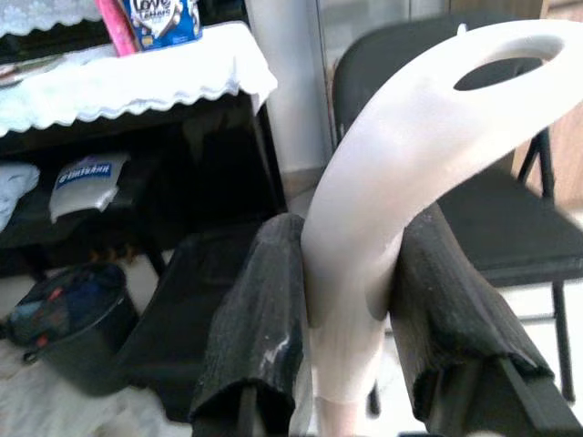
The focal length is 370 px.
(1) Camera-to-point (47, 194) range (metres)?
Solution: Roughly 1.011 metres
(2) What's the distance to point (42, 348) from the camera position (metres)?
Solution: Roughly 0.860 metres
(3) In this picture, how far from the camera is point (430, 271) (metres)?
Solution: Roughly 0.063 metres
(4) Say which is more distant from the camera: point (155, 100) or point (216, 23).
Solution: Point (216, 23)
